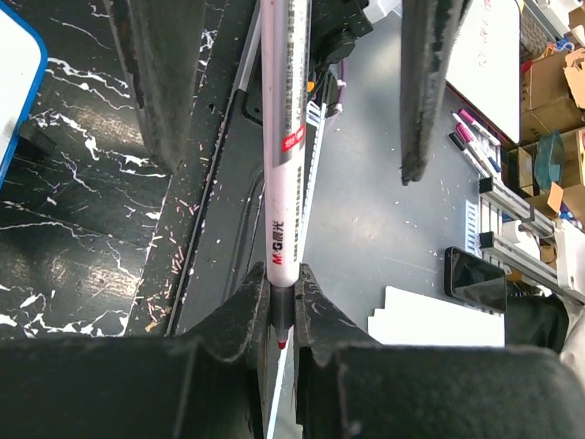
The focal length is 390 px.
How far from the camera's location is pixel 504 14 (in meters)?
0.91

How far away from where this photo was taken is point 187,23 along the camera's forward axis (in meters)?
0.10

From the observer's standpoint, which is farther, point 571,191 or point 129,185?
point 571,191

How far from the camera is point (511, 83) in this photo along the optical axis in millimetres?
871

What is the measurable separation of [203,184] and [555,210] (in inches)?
91.23

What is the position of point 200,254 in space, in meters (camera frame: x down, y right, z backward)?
(0.035, -0.092, -0.390)

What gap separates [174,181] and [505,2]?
93.7 centimetres

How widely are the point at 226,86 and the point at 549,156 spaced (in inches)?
101.68

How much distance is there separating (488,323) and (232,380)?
71.4cm

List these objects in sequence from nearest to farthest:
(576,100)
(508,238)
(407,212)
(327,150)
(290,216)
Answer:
(290,216), (327,150), (407,212), (508,238), (576,100)

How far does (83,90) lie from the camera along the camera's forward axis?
14.03 inches

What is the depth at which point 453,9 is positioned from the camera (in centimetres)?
8.0

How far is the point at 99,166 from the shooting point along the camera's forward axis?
35.1 centimetres

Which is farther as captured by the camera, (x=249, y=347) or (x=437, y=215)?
(x=437, y=215)

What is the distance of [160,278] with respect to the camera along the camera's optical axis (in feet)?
1.25

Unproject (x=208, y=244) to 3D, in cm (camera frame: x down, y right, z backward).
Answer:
(2.6, -8.6, -39.7)

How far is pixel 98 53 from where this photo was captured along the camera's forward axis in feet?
1.22

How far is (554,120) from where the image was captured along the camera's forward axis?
2.38 metres

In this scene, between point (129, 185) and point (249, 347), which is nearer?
point (249, 347)

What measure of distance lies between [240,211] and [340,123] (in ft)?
0.71

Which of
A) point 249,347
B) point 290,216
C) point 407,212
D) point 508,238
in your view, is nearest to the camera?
point 249,347

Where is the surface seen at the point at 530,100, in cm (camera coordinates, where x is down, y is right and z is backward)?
(-73.5, 146.9, -241.3)

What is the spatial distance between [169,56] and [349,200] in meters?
0.45
